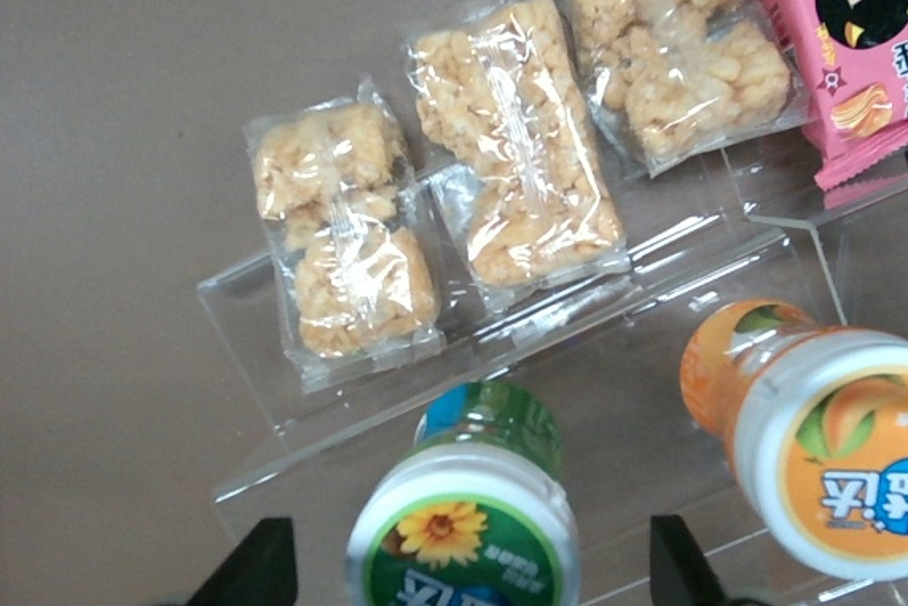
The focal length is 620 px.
**Question:** If paper is unrolled rightward across the image from beyond both, which of the orange-capped bottle at (x=845, y=431) or the green gum vanishes under it second?
**Answer:** The orange-capped bottle.

**Question:** Viewing this photo on a small screen that starts at the top and scrolls down, which of the orange-capped bottle at (x=845, y=431) or the green gum comes into view last?
**Answer:** The green gum.

**Question:** If the orange-capped bottle at (x=845, y=431) and the green gum were packed into a tray keeping their left-to-right order from the photo, which end would the green gum go in, left or right?
**Answer:** Left.

